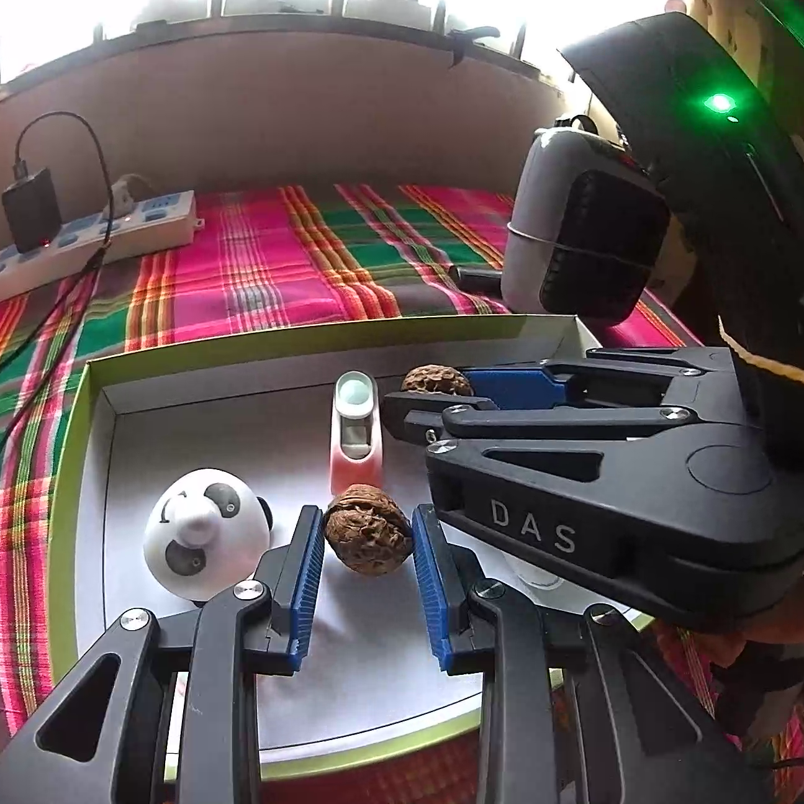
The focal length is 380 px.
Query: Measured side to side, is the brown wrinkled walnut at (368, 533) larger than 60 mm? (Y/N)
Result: N
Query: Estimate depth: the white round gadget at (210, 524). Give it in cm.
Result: It's 10.7 cm away.
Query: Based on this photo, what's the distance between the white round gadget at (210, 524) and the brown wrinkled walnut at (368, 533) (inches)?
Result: I get 1.9 in.
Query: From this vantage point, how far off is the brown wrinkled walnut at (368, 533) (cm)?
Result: That's 10.6 cm.
